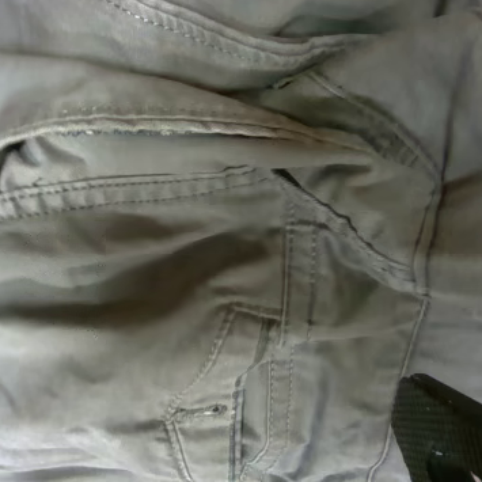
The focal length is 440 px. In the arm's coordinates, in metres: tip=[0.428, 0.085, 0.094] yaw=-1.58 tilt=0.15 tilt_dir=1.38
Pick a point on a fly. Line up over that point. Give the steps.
Fly: pixel (281, 312)
Going straight down, the gripper lands at: (222, 233)
Error right in the image ≈ 0.025 m
Error up in the image ≈ -0.032 m
Image right, in the arm's axes = (cos(yaw), sin(yaw)) = (cos(-1.58), sin(-1.58)) = (-0.009, -1.000)
Image up, in the arm's axes = (-sin(yaw), cos(yaw)) = (1.000, -0.009)
Move = error right · image right + error up · image up = 0.025 · (-0.009, -1.000) + (-0.032) · (1.000, -0.009) = (-0.032, -0.025) m
Goal = tip + move = (0.428, 0.085) + (-0.032, -0.025) = (0.396, 0.060) m
Length of the move = √((-0.032)² + (-0.025)²) = 0.041 m
Lined up already (within 0.02 m)? 0.041 ≥ 0.02, so no
